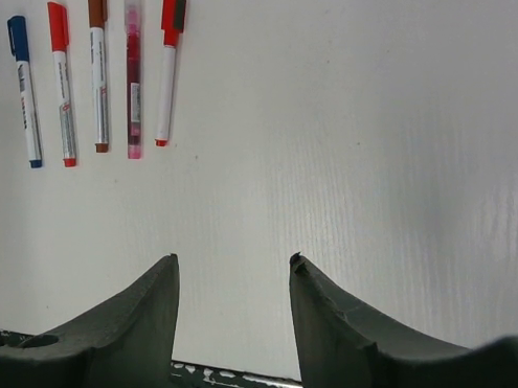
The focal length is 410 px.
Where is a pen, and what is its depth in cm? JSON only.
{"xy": [16, 24], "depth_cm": 37.1}
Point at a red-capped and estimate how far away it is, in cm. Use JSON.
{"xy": [55, 9], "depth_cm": 34.3}
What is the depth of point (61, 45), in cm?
34.7
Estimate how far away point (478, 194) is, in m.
0.214
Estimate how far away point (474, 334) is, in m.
0.223
